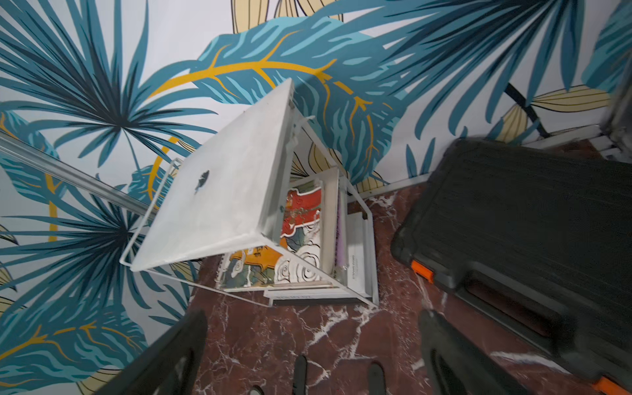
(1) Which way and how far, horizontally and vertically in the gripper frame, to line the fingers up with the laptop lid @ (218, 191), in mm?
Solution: left by 114 / down by 30
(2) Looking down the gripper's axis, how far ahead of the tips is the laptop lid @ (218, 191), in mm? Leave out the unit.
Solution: 180
